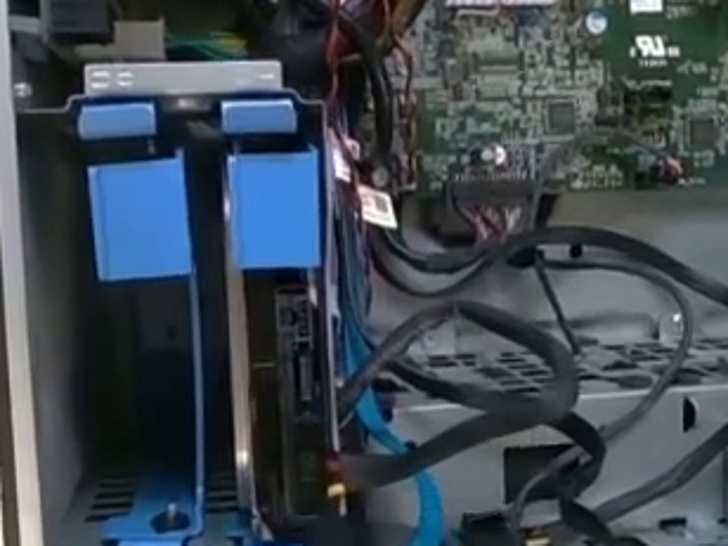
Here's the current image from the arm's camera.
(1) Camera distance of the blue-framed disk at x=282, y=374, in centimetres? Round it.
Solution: 22 cm.
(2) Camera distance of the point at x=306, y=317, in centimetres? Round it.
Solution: 22 cm.
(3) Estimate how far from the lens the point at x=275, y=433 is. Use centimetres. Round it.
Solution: 22 cm.
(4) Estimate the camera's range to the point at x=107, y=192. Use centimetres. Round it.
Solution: 21 cm.
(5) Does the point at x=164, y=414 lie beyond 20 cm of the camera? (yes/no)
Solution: Yes.
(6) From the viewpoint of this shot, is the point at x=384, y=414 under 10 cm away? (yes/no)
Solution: No.
